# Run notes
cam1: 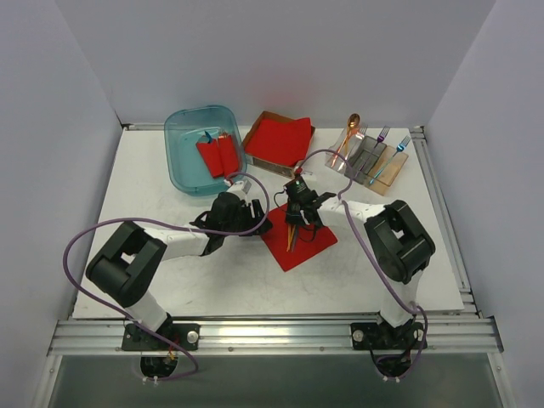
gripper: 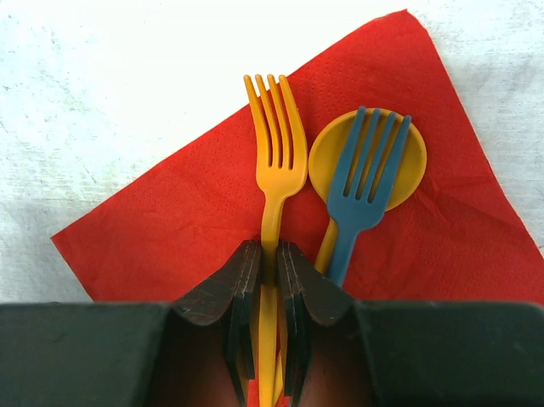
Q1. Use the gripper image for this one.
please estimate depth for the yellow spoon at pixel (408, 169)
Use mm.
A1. 122 mm.

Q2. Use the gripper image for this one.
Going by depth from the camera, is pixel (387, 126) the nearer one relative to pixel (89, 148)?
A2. Yep.

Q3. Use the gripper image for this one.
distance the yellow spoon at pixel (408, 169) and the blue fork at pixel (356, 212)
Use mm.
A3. 25 mm.

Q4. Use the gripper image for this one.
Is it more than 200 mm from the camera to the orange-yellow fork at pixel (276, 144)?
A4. Nope.

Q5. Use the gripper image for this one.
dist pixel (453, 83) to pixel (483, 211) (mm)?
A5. 49 mm.

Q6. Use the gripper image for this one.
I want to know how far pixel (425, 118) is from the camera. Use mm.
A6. 123 mm.

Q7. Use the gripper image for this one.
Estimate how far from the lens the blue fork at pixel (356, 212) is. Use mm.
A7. 129 mm.

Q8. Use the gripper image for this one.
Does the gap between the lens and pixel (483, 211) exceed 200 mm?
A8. Nope.

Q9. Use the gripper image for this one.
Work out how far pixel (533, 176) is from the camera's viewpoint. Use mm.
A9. 121 mm.

